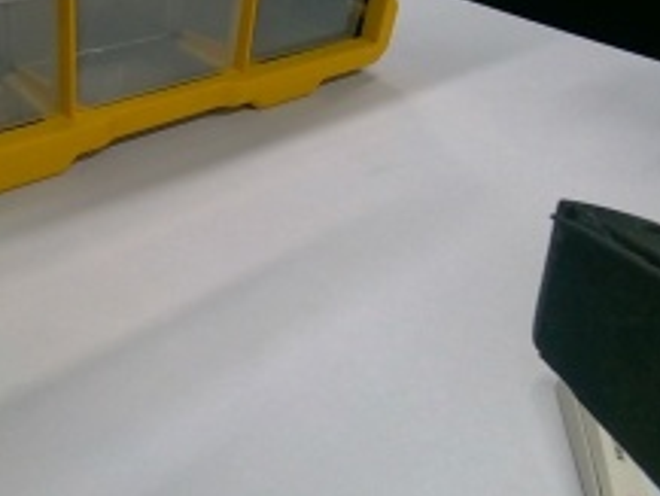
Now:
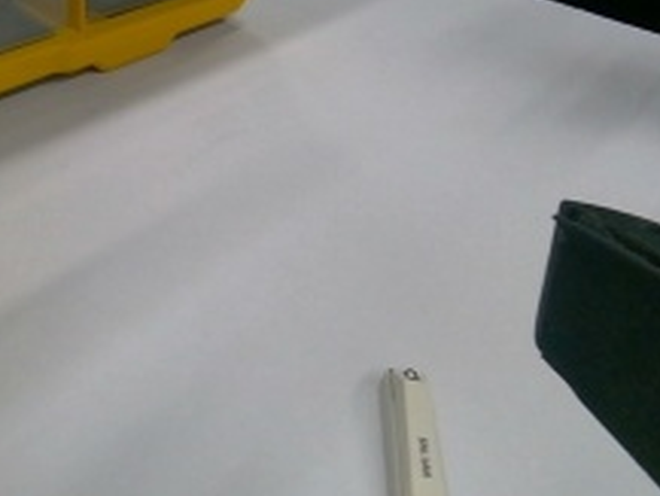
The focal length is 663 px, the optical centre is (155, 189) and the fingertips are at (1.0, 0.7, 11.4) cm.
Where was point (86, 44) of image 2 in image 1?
[247, 83]
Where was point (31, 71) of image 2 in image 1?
[202, 103]
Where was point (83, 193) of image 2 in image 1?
[256, 208]
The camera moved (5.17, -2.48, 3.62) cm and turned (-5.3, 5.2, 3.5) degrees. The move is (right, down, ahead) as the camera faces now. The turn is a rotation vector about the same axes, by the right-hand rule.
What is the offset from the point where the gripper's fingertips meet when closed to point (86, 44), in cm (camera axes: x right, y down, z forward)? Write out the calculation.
Same point in image 1: (247, 83)
Lens distortion: small
Corrected for the turn = (247, 83) rotated by (5.3, -5.2, -3.5) degrees = (179, 16)
Parallax in x = 179 − 86 = 93 px
Pixels from centre = 179 − 155 = 24 px
Depth = (focal length × move right − pixels from centre × move ahead) ÷ parallax = (663 × 5.17 − 24 × 3.62) ÷ 93 = (3427.71 − 86.88) ÷ 93 = 3340.83 ÷ 93 = 35.9 cm
Right of the camera = (x − centre x) × depth ÷ focal length = (86 − 155) × 35.9 ÷ 663 = -3.7 cm
Down from the camera = (y − centre y) × depth ÷ focal length = (44 − 189) × 35.9 ÷ 663 = -7.9 cm
Offset = (right, down, depth) − fingertips = (-3.7, -7.9, 35.9) − (1.0, 0.7, 11.4) = (-4.7, -8.6, 24.5) cm
Would closing now pinch that exact spot? no
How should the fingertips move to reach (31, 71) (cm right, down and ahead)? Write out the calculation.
Same point in image 1: (202, 103)
Lens distortion: small
Corrected for the turn = (202, 103) rotated by (5.3, -5.2, -3.5) degrees = (135, 39)
Parallax in x = 135 − 31 = 104 px
Pixels from centre = 135 − 155 = -20 px
Depth = (focal length × move right − pixels from centre × move ahead) ÷ parallax = (663 × 5.17 − (-20) × 3.62) ÷ 104 = (3427.71 − (-72.4)) ÷ 104 = 3500.11 ÷ 104 = 33.7 cm
Right of the camera = (x − centre x) × depth ÷ focal length = (31 − 155) × 33.7 ÷ 663 = -6.3 cm
Down from the camera = (y − centre y) × depth ÷ focal length = (71 − 189) × 33.7 ÷ 663 = -6.0 cm
Offset = (right, down, depth) − fingertips = (-6.3, -6.0, 33.7) − (1.0, 0.7, 11.4) = (-7.3, -6.7, 22.3) cm
Would closing now pinch that exact spot? no
